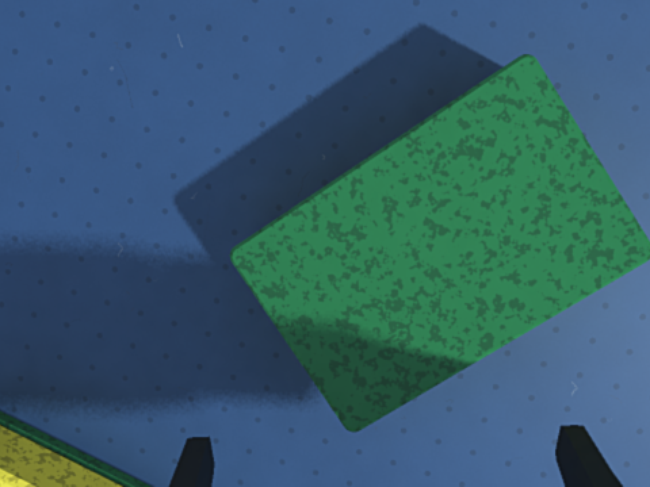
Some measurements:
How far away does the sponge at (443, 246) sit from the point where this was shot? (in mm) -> 172 mm
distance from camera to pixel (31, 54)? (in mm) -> 216 mm
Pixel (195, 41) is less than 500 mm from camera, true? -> yes
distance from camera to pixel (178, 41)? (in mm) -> 209 mm
